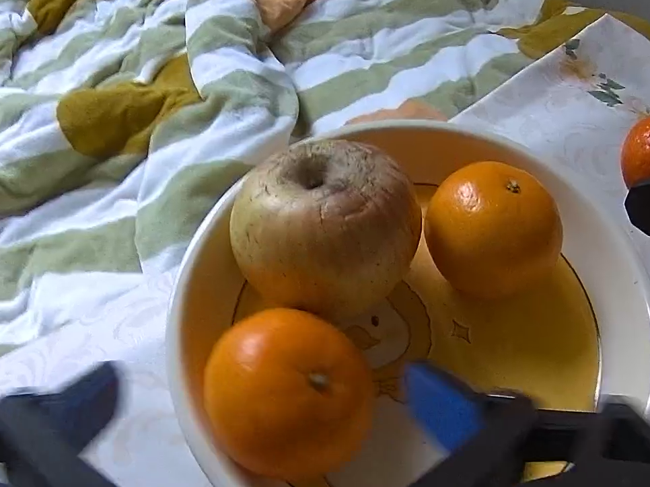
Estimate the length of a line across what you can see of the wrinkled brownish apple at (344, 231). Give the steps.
Actual span ≈ 6.7 cm
Opposite edges: (233, 201), (416, 251)
Span in the image = √((416 - 233)² + (251 - 201)²) = 190 px
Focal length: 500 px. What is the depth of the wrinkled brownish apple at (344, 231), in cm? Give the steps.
Depth = focal length · actual span / span in the image = 500 · 6.7 / 190 = 17.6 cm
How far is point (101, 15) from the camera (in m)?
0.74
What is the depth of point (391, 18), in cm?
65.0
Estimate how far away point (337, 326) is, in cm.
17.8
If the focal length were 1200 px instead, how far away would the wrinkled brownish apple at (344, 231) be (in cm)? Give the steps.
Depth = focal length · actual span / span in the image = 1200 · 6.7 / 190 = 42.3 cm
